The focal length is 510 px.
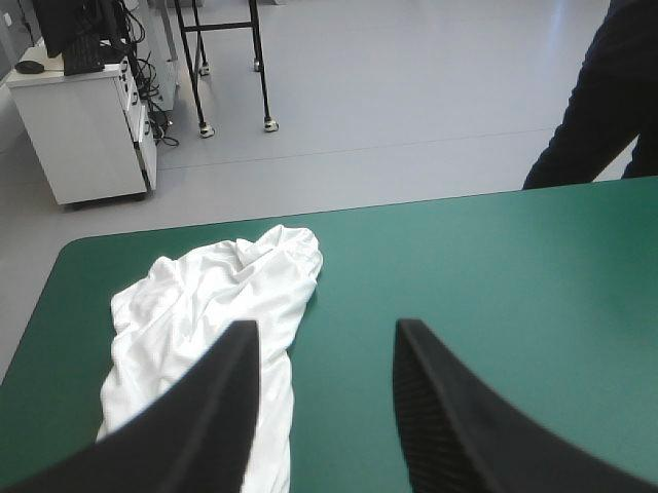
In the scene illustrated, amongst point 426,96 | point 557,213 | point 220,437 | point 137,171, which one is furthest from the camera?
point 426,96

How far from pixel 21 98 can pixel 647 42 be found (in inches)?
80.10

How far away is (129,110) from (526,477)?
89.35 inches

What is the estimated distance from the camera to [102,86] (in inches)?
78.36

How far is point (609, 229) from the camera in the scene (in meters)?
0.76

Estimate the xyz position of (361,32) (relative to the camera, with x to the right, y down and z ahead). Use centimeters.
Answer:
(30.0, -155.9, 420.3)

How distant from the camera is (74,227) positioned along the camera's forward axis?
220.3 centimetres

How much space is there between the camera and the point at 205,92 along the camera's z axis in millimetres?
3368

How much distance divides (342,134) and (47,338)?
2306 millimetres

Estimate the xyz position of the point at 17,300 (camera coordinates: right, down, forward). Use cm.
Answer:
(-111.0, 28.7, 185.9)

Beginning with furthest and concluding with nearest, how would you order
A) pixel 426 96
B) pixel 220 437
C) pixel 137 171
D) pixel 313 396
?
pixel 426 96
pixel 137 171
pixel 313 396
pixel 220 437

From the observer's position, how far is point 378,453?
0.50 metres

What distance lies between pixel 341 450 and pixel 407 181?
196.8 centimetres

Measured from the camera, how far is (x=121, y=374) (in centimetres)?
56.7

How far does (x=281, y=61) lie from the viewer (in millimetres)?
3779

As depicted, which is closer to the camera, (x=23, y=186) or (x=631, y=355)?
(x=631, y=355)

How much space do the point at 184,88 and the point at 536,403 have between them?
3298mm

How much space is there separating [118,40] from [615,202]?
1972mm

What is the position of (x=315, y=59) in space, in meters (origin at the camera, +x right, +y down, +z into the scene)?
(-0.073, -1.208, 3.785)

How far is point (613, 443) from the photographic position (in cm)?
49.8

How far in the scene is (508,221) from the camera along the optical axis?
2.593 ft

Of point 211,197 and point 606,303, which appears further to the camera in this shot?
point 211,197
